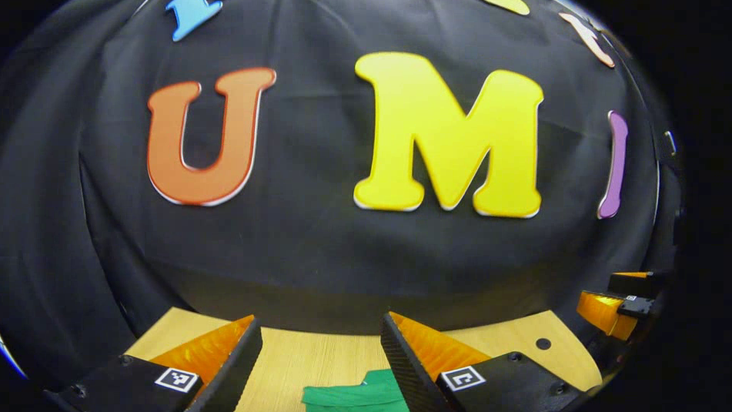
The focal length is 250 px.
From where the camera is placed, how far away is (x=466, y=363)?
7.8cm

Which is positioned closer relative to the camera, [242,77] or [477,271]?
[242,77]

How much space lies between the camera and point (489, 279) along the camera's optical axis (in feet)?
1.393

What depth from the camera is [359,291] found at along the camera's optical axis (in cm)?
41.3

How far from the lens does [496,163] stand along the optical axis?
1.189ft

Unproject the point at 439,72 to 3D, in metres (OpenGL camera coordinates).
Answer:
(0.131, 0.248, -0.340)

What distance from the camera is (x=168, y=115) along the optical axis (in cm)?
34.1

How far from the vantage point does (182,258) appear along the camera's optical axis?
0.395m

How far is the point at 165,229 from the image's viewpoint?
384mm

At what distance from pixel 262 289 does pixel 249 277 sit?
0.037 metres

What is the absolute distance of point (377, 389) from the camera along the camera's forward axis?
12.91 inches

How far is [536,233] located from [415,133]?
30.6cm

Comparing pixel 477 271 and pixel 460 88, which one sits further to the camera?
pixel 477 271

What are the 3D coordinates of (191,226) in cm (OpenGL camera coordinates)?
(-33.4, -4.0, -38.6)

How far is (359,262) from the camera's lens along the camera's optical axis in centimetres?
40.1

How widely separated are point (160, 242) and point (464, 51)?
739mm

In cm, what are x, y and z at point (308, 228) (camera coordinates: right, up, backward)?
(-9.4, -4.1, -39.2)

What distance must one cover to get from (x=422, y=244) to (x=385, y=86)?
29.4 centimetres

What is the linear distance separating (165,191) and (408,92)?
1.625 ft

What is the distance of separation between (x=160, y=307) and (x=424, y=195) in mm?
721
